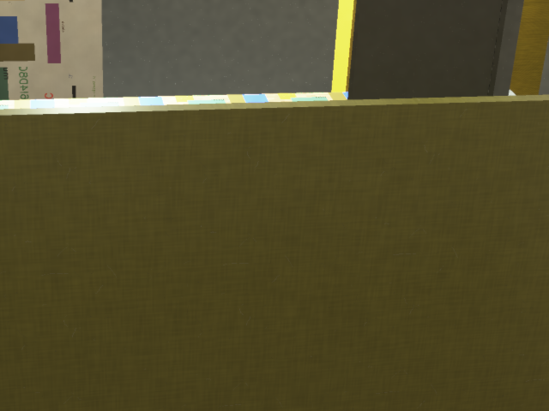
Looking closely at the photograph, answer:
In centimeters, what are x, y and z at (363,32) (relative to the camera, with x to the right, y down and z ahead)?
(15.3, -29.9, 189.3)

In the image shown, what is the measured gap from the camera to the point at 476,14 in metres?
1.800

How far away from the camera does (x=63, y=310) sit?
150.2 centimetres

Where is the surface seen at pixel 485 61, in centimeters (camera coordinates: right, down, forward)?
(35.1, -24.1, 182.7)

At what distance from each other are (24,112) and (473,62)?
808mm

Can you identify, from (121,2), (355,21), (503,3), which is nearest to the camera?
(503,3)

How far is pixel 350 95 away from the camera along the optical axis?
1.956 meters

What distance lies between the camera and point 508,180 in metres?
1.550

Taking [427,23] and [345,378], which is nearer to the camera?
[345,378]

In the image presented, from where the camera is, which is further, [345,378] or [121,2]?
[121,2]

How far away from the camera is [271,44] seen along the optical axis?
546.1cm

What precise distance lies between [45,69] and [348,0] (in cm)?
98.2

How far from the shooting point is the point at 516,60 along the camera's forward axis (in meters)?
3.666

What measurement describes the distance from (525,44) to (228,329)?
7.776 ft

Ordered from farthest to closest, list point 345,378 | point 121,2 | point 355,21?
point 121,2 > point 355,21 > point 345,378

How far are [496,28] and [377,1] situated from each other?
206 mm

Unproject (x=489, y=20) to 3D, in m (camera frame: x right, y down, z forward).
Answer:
(0.352, -0.304, 1.796)

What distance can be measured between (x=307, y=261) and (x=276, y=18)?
4.422 meters

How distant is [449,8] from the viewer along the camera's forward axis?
1.815 meters

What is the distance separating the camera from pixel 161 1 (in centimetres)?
599.3

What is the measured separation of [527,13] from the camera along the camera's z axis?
359.4cm

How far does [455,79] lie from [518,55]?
6.200ft
